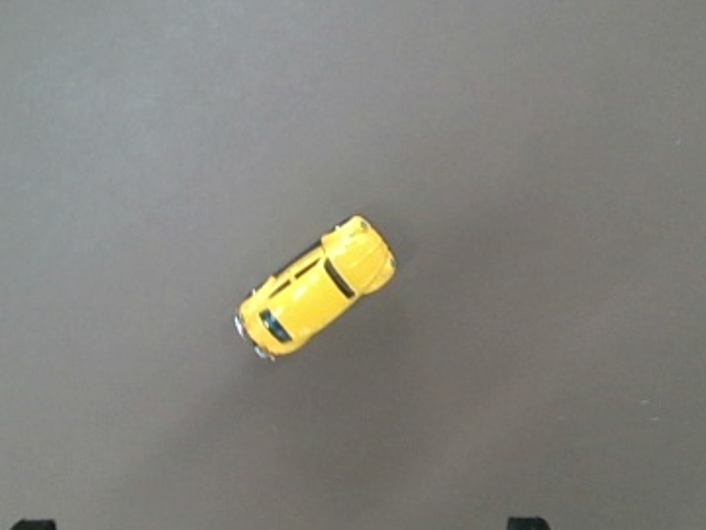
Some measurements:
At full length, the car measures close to 4 in.
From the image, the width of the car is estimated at 2 in.
